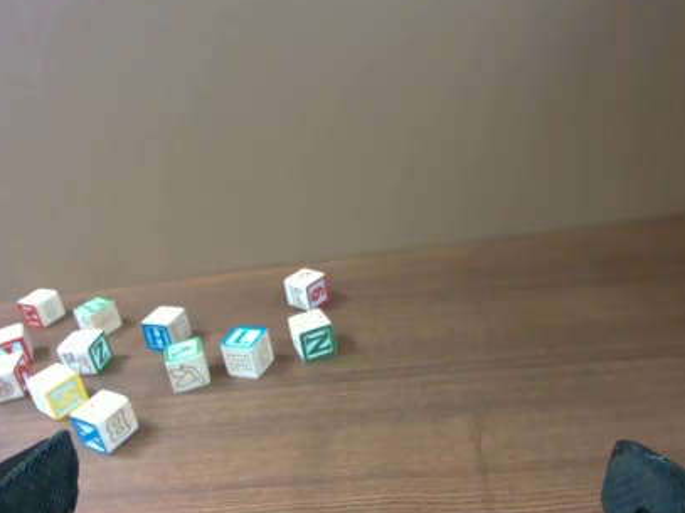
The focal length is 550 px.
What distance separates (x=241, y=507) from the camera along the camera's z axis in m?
0.324

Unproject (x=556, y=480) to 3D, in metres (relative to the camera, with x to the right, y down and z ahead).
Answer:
(0.122, 0.128, 0.309)

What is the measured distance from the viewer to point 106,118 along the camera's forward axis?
1.901ft

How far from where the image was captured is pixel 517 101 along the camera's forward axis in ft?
1.867

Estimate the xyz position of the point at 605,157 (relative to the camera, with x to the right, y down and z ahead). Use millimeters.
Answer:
(285, -108, 593)

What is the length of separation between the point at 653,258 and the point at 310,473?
0.399m

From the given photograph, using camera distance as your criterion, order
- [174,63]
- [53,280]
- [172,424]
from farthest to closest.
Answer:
[53,280], [174,63], [172,424]

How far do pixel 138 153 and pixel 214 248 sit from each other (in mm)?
133

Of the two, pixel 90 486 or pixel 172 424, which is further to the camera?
pixel 172 424

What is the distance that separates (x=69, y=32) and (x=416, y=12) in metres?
0.345

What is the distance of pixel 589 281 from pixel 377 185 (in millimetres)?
239

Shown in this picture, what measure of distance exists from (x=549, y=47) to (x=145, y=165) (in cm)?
44.0

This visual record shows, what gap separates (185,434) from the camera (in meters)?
0.393

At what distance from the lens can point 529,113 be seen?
574 millimetres

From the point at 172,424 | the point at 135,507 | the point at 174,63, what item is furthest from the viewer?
the point at 174,63

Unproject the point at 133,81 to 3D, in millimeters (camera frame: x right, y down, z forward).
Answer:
(-215, -180, 564)

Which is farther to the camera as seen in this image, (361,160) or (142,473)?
(361,160)

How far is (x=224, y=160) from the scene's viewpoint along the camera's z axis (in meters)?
0.598

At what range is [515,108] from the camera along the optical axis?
0.572 m

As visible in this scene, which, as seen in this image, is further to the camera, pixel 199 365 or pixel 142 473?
pixel 199 365

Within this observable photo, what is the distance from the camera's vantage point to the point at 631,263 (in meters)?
0.530

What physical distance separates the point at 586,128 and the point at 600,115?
18 millimetres

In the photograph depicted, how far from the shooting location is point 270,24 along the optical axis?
0.541 meters
